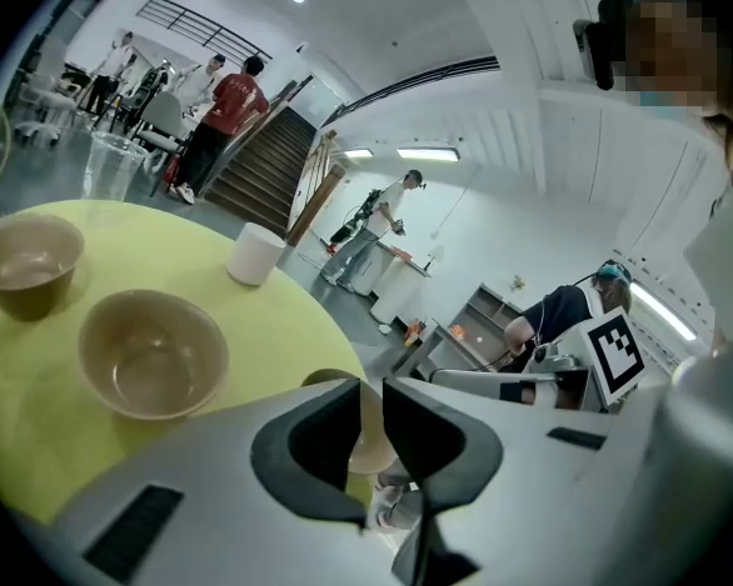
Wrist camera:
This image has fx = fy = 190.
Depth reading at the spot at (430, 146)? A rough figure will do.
Around 2.1 meters
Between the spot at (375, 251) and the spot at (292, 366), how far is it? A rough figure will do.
Around 2.3 meters
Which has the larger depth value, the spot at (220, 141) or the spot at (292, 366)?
The spot at (220, 141)
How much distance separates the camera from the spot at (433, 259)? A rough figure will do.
Around 2.1 meters
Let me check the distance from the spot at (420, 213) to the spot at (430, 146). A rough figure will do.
Around 1.0 meters
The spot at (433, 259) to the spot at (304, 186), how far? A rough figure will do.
Around 2.7 meters
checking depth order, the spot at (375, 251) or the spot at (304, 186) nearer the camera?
The spot at (375, 251)
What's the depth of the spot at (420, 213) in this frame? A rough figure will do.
Around 2.7 meters
